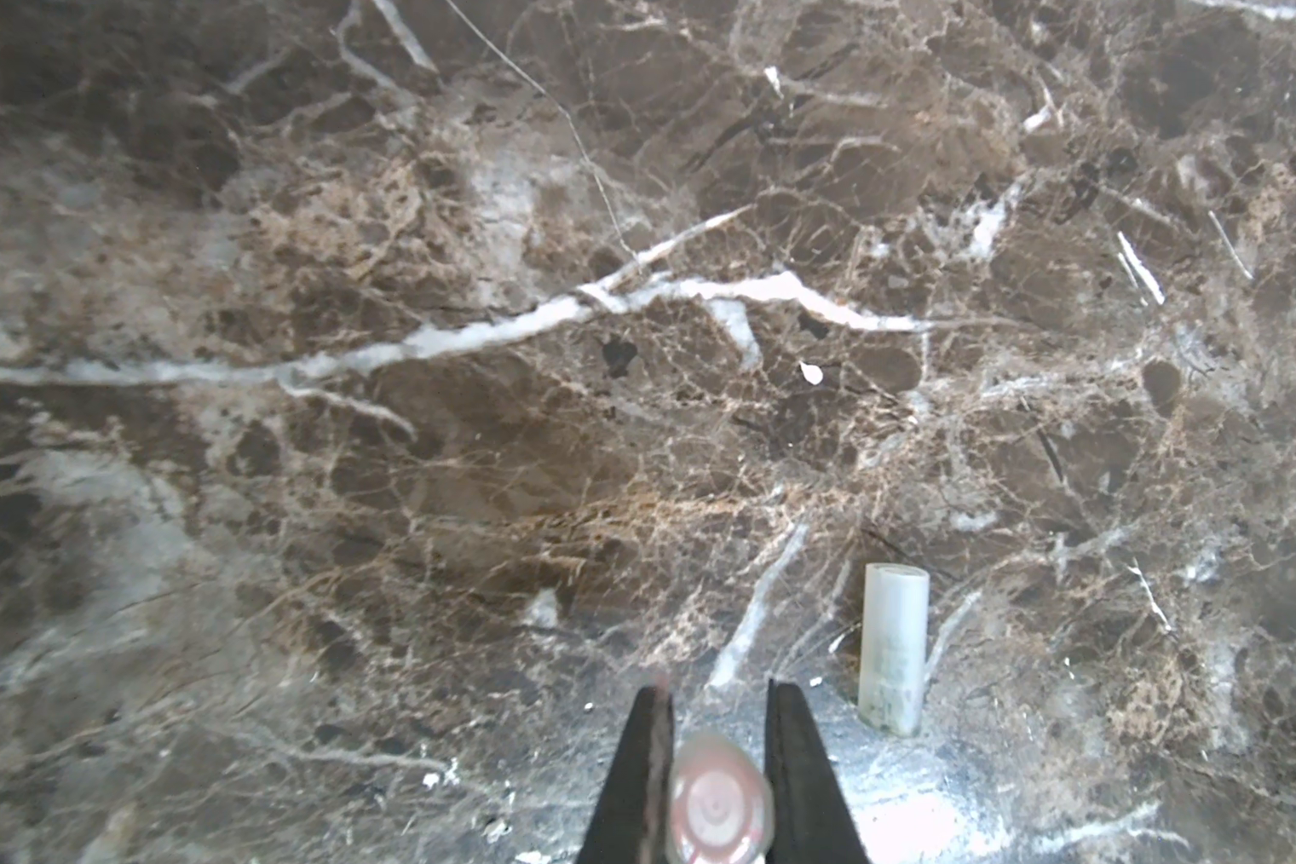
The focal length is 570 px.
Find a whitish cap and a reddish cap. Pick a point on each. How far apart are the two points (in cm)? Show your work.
Whitish cap: at (890, 647), depth ~ 14.1 cm
Reddish cap: at (717, 813), depth ~ 6.7 cm
Difference in the image plane ~ 4.4 cm
Depth difference = 14.1 - 6.7 = 7.4 cm
Distance = sqrt(difference in the image plane**2 + depth difference**2) = sqrt(4.4**2 + 7.4**2) = 8.6 cm
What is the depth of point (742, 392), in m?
0.14
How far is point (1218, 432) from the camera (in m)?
0.19
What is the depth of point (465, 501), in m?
0.12
